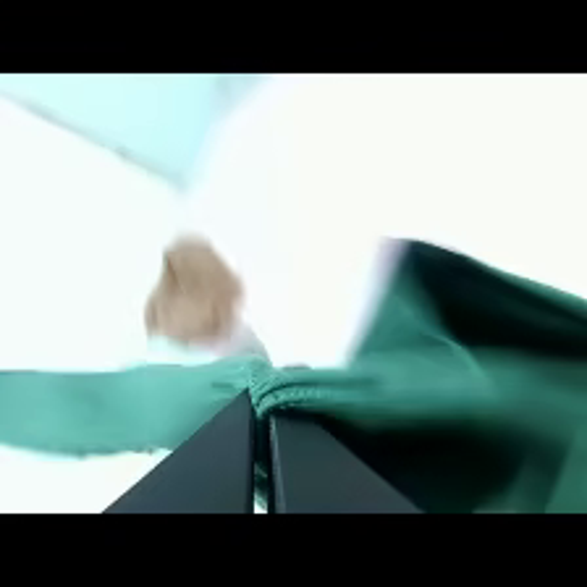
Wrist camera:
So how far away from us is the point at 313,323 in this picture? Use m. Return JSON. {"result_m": 0.775}
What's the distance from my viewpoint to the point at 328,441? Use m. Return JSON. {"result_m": 0.154}
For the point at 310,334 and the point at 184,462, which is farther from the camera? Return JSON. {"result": "point at 310,334"}
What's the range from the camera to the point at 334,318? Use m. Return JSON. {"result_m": 0.744}
